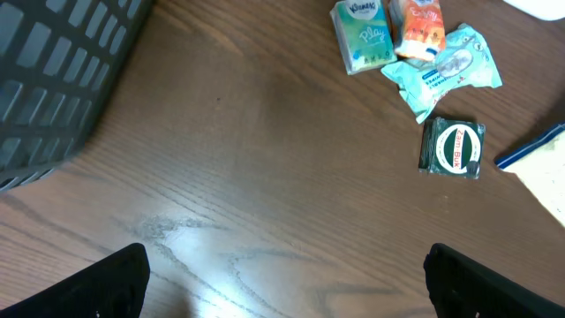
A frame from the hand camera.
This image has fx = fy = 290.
| jaws-to-snack bag at (417, 18) translation (cm; use signs: + is right and up and forward) | [13.4, 7.4, 25.2] |
| the dark green packet left/right of gripper | right |
